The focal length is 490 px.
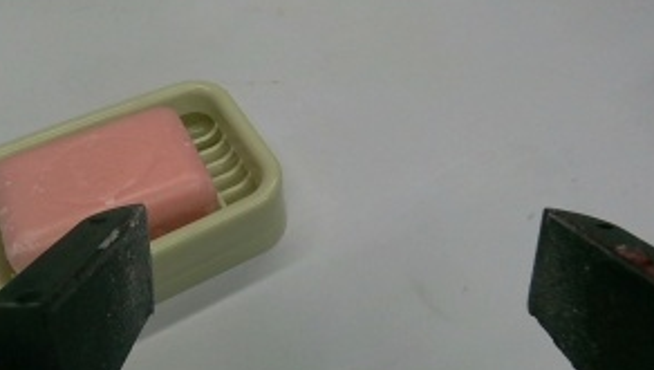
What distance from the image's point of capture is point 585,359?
0.084 m

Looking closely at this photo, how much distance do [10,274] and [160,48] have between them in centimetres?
17.1

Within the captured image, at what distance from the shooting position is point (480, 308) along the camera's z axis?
206 millimetres

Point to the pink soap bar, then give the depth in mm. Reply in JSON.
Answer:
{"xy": [99, 180], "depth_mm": 176}

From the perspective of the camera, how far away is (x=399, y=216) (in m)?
0.231

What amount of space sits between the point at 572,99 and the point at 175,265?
23.9 cm

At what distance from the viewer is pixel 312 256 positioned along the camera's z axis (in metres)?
0.214

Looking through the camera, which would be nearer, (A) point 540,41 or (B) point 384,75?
(B) point 384,75

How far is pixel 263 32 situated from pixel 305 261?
0.166 m

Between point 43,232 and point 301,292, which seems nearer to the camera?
point 43,232

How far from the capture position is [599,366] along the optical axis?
0.081 m

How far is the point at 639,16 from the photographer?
1.143 ft

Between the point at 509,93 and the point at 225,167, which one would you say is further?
the point at 509,93

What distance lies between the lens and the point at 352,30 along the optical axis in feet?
1.043

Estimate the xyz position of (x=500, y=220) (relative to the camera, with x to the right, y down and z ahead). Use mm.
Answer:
(81, 17, 234)

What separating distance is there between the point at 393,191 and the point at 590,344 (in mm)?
159

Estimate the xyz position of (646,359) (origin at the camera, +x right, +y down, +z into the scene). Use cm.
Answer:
(4.6, 2.5, 7.2)

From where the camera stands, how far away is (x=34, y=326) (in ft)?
0.183
